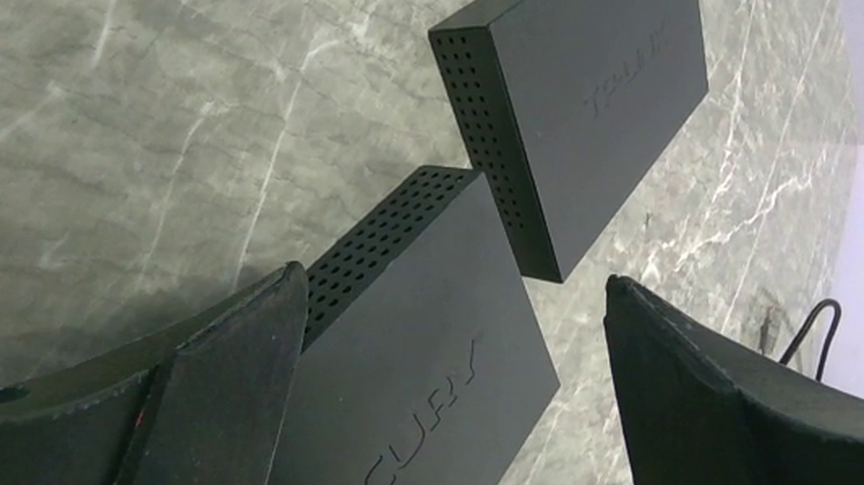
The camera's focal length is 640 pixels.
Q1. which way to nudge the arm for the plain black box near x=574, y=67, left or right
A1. right

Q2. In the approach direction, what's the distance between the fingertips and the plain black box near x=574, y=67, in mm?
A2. 100

